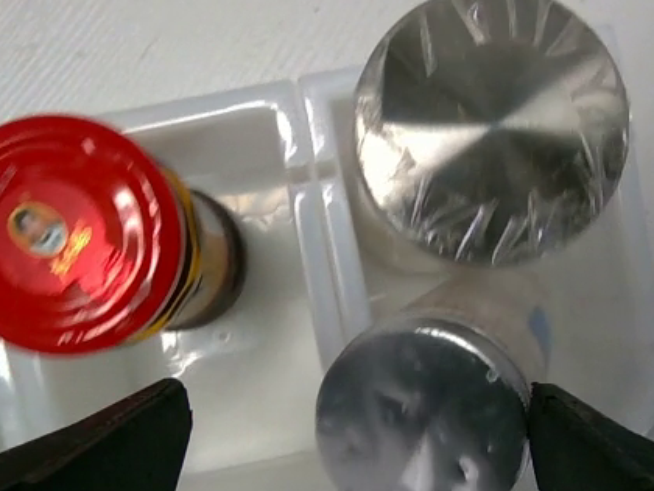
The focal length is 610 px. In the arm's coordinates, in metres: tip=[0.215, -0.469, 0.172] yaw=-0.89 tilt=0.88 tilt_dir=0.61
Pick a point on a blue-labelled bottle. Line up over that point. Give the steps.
Blue-labelled bottle: at (422, 430)
Going straight down, the gripper lands at: (355, 395)
Offset right in the picture ≈ 0.015 m
Offset up in the picture ≈ -0.007 m
Picture right, in the arm's axes = (cos(yaw), sin(yaw)) = (cos(-0.89), sin(-0.89)) = (0.629, -0.777)
Picture up, in the arm's axes = (-sin(yaw), cos(yaw)) = (0.777, 0.629)
Move = offset right · picture right + offset up · picture up = 0.015 · (0.629, -0.777) + (-0.007) · (0.777, 0.629) = (0.004, -0.016) m
Target = tip + move = (0.215, -0.469) + (0.004, -0.016) = (0.219, -0.485) m
Distance to move = √(0.004² + (-0.016)²) = 0.016 m
Lined up to begin with (within 0.02 m)? 0.016 < 0.02, so yes
